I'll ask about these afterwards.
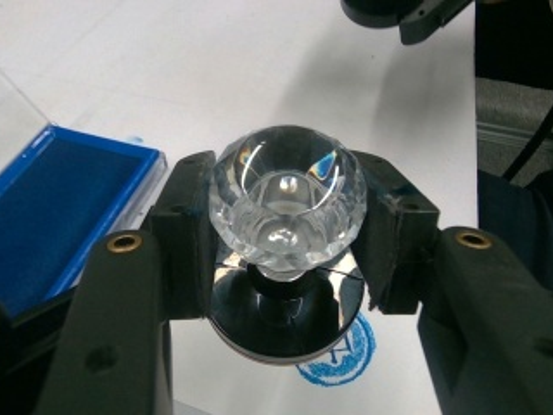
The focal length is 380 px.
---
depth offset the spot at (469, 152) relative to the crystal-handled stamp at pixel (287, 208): 17.7 centimeters
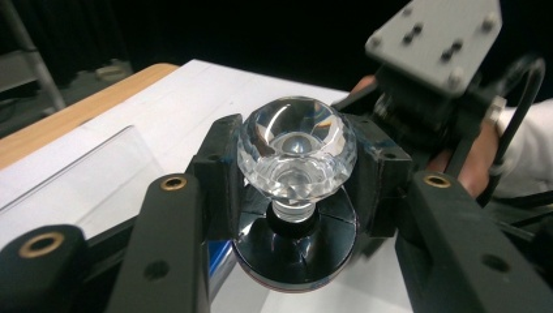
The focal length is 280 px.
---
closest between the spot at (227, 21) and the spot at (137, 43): The spot at (227, 21)
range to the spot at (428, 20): 13.8 centimeters
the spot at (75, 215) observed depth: 22.4 centimeters
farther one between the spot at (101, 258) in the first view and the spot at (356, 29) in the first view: The spot at (356, 29) in the first view
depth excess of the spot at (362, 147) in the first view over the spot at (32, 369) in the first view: 19.8 centimeters
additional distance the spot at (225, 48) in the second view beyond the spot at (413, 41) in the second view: 87.2 centimeters
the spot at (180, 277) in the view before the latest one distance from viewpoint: 8.1 centimeters
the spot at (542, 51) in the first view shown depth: 111.5 centimeters
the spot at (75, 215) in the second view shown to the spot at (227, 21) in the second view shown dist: 88.2 centimeters
